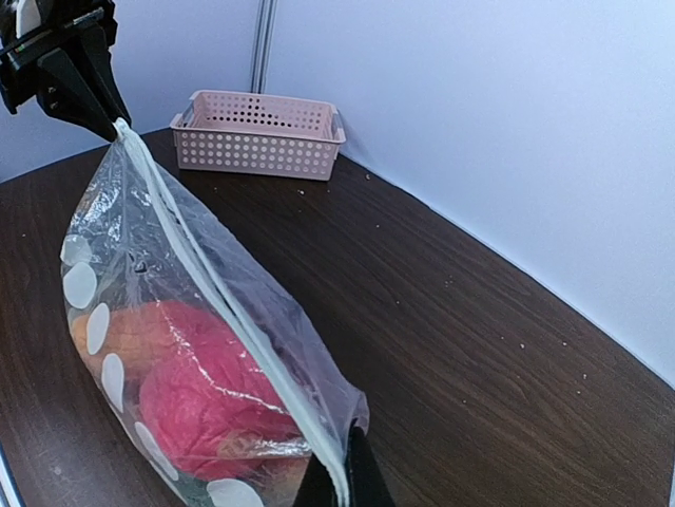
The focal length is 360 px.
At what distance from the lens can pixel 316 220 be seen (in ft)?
1.756

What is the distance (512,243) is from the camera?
58.1 centimetres

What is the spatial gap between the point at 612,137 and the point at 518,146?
0.157 metres

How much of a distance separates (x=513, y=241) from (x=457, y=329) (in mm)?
244

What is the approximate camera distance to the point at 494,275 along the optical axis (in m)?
0.526

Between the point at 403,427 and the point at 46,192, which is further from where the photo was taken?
the point at 46,192

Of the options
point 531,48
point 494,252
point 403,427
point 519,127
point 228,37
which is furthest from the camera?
point 228,37

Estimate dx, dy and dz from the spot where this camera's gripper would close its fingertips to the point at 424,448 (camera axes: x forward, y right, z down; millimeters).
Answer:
(209, 77, 134)

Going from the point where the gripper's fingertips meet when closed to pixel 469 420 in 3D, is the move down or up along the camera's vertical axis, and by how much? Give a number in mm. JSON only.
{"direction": "down", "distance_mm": 123}

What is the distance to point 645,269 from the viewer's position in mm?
425

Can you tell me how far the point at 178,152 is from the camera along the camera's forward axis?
1.771 ft

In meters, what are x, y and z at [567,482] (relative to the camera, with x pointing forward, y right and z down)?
(0.280, 0.246, 0.252)

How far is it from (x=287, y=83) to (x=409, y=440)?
2.594 feet

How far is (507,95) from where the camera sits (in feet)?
1.614

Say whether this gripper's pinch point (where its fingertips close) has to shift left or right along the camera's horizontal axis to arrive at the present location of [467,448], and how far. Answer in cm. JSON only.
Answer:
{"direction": "right", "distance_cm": 12.3}

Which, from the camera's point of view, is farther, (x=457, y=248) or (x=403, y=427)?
(x=457, y=248)

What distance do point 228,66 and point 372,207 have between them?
531mm

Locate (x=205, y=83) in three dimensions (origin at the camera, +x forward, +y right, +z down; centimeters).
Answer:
(74.8, -32.8, -39.8)

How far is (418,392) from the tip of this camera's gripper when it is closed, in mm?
284

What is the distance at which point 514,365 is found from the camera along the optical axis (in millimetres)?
396

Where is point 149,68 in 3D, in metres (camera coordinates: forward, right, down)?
(0.613, -0.409, -0.387)

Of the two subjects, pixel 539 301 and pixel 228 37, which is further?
pixel 228 37

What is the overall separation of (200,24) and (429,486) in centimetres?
89.4

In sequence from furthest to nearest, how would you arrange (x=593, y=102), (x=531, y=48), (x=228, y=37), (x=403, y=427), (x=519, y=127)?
(x=228, y=37)
(x=519, y=127)
(x=531, y=48)
(x=593, y=102)
(x=403, y=427)

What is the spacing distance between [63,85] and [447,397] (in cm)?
43.5

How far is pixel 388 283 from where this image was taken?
1.520ft

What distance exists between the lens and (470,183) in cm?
59.5
